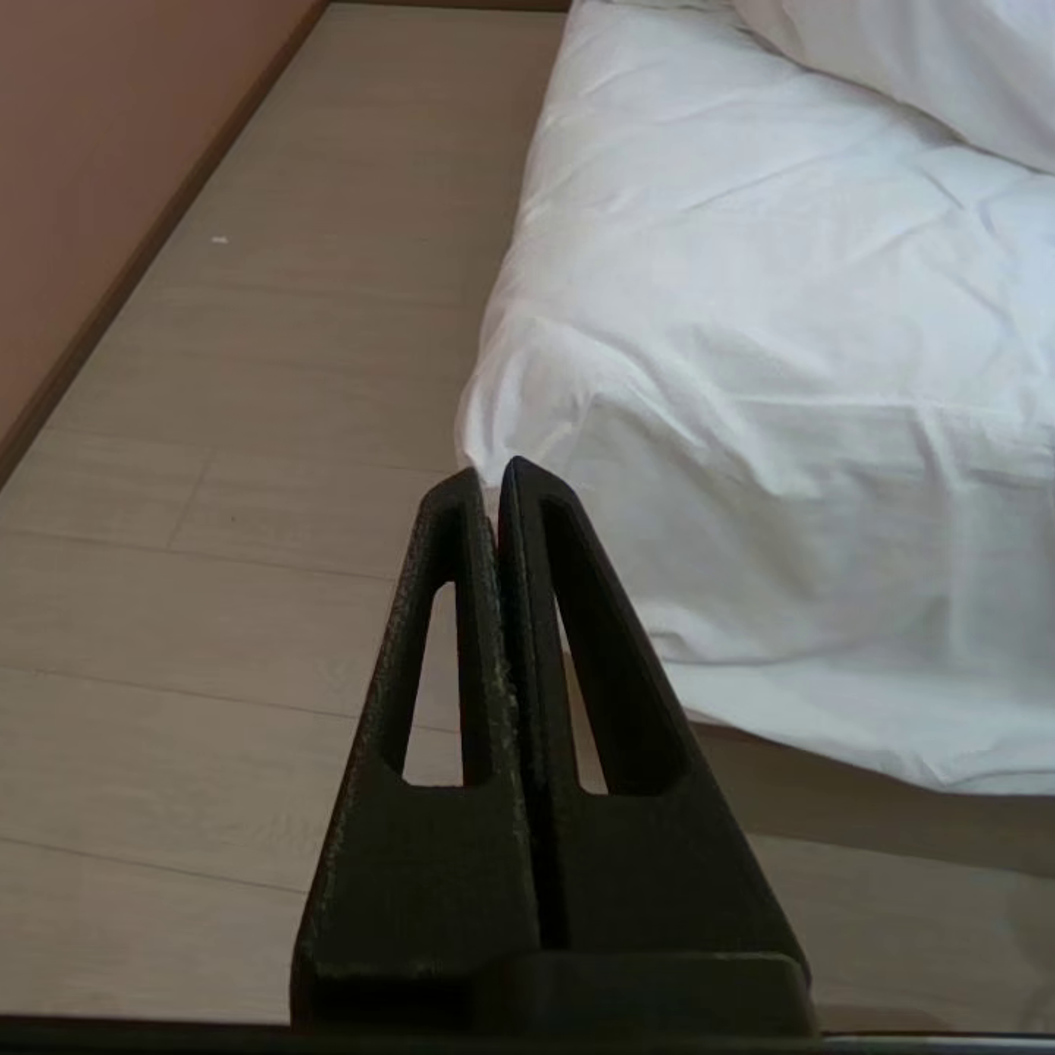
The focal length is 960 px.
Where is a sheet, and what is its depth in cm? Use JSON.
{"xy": [917, 386], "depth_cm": 53.0}
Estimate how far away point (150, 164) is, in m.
1.63
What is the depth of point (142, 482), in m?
1.29
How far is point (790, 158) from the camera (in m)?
0.66
